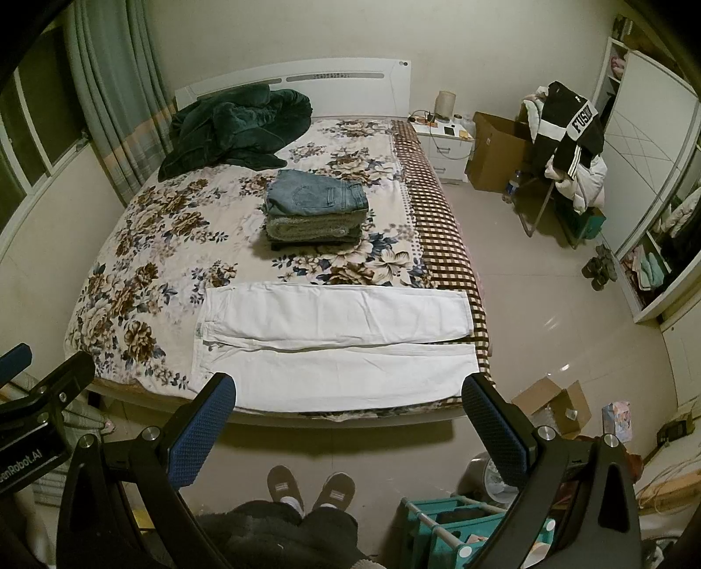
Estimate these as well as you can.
Identify the one closer to the camera: point (x=231, y=198) or point (x=523, y=204). -> Point (x=231, y=198)
Tell me the distance from the camera to point (x=436, y=397). (Unit: metres) -> 0.627 m
Tell me how far into the scene point (x=127, y=237) sits, measured from the camera. (Unit: metres) -> 0.954 m
Check: point (x=251, y=489) nearer than 0.4 m to camera? Return a boolean. -> False
